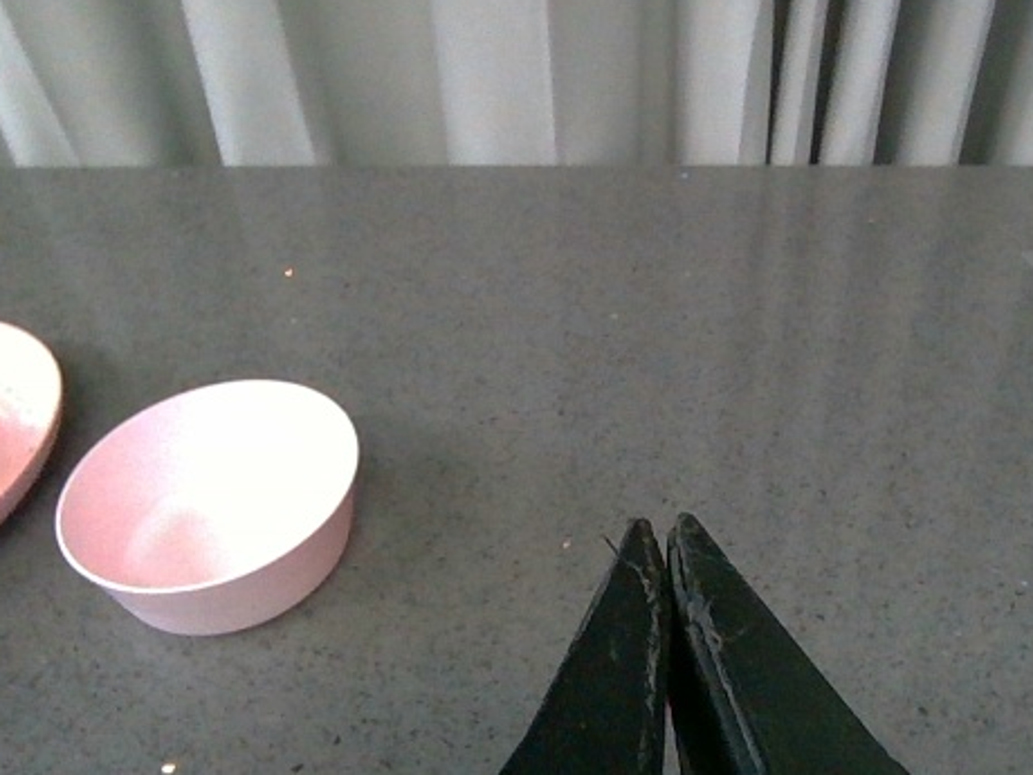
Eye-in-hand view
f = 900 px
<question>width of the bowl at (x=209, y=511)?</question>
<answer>118 mm</answer>
